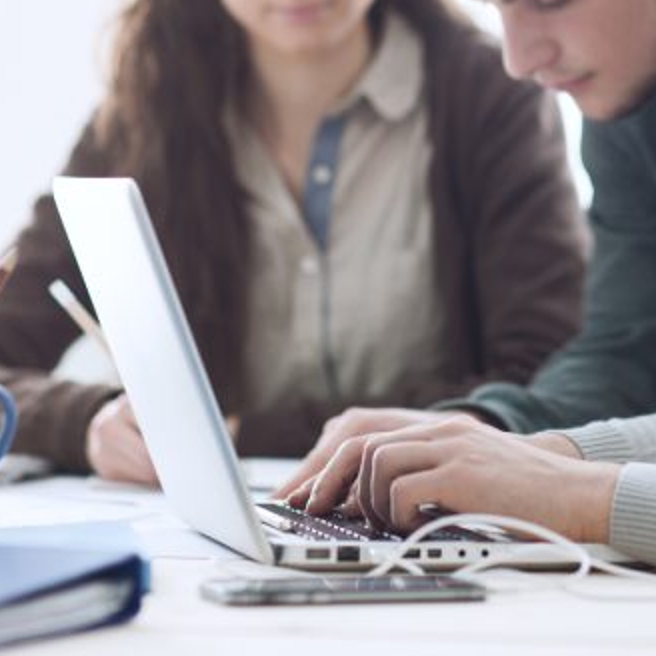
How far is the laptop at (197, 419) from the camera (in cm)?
241.6
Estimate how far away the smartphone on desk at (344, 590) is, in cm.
229.2
